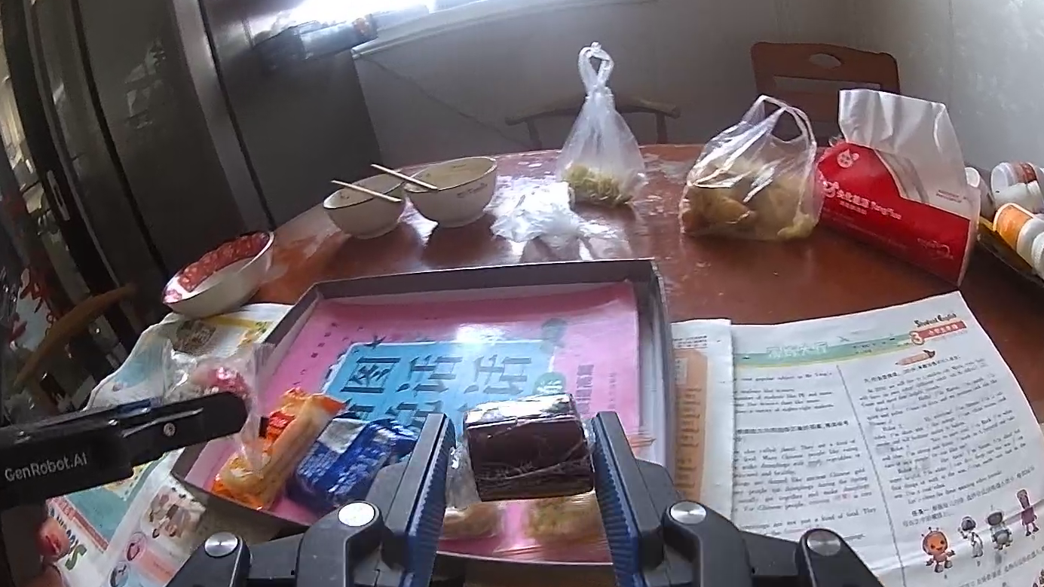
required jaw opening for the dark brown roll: 3 centimeters
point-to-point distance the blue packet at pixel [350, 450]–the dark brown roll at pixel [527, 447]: 17 centimeters
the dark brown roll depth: 11 centimeters
